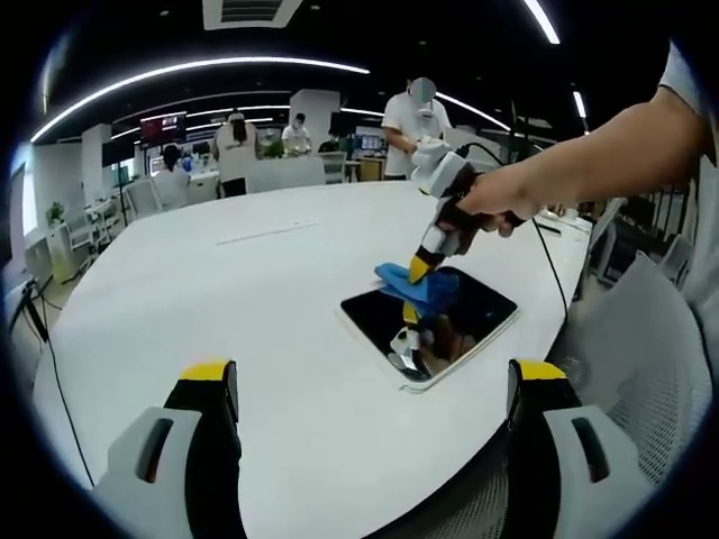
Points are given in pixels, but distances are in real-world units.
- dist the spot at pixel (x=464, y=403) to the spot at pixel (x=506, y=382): 0.06 metres
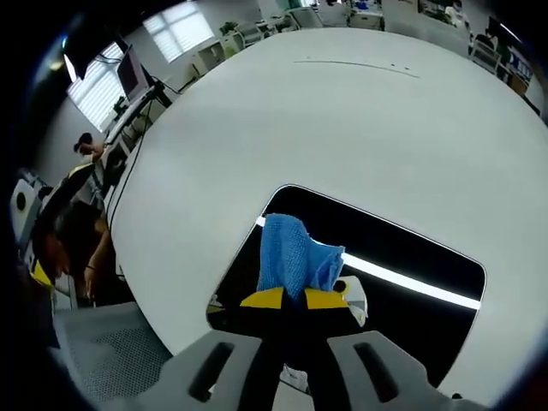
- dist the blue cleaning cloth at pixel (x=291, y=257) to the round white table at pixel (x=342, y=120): 0.19 metres
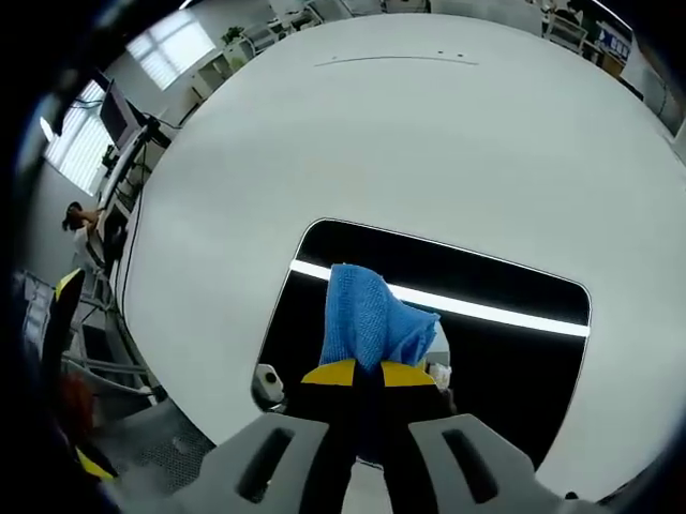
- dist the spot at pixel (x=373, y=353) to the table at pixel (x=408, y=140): 0.18 metres
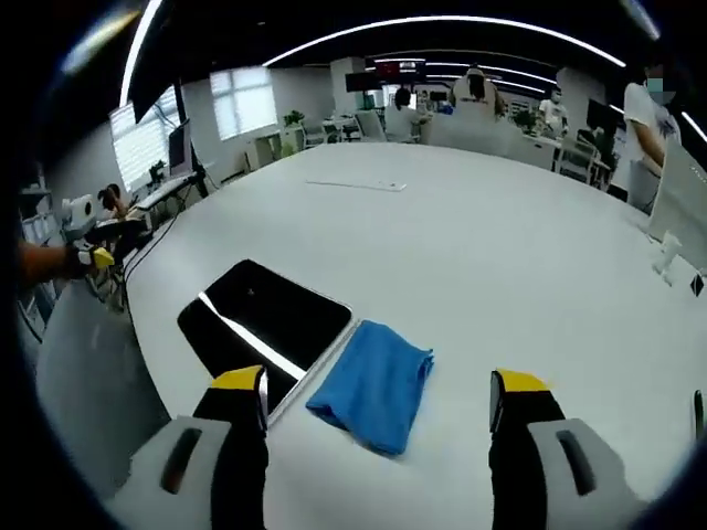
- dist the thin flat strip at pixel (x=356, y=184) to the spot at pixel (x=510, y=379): 0.62 metres
